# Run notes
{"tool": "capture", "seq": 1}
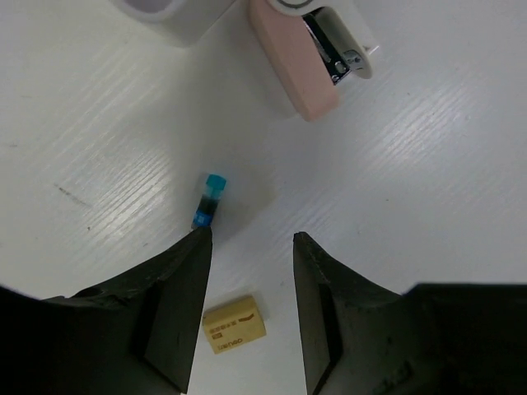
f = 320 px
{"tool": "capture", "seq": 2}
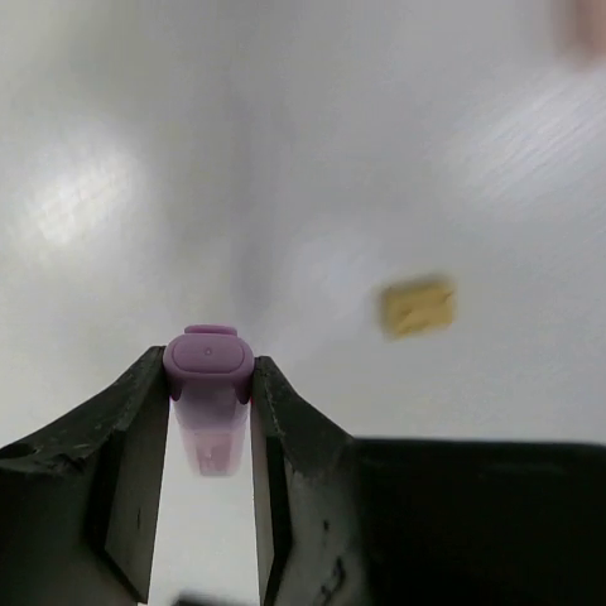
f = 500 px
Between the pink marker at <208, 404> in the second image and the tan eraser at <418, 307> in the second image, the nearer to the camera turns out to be the pink marker.
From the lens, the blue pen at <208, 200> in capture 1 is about 16.7 cm away.
